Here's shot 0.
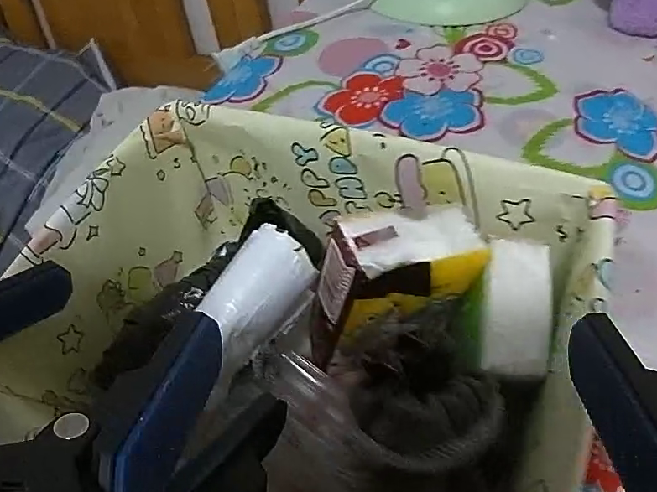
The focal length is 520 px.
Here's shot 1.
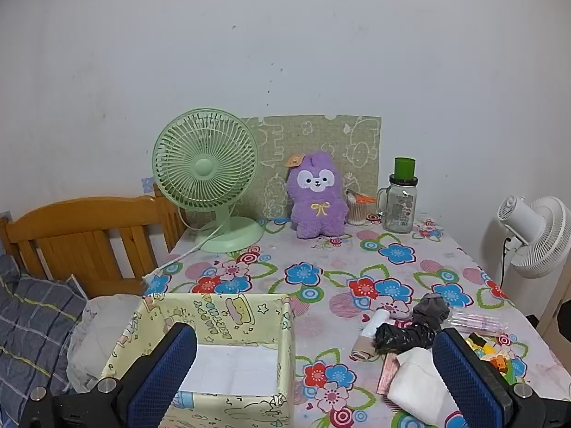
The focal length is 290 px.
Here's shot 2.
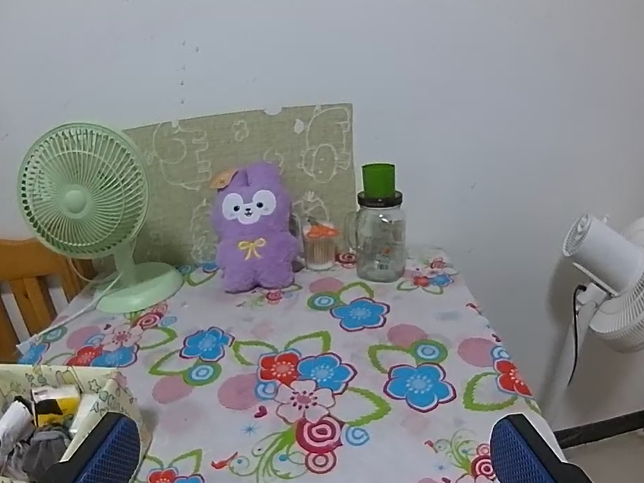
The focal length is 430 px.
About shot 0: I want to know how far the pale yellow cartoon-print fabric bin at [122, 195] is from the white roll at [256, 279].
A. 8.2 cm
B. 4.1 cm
A.
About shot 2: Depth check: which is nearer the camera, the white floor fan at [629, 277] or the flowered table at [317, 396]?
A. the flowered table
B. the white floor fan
A.
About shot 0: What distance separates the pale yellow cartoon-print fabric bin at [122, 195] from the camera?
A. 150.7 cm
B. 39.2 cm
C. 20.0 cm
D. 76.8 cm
C.
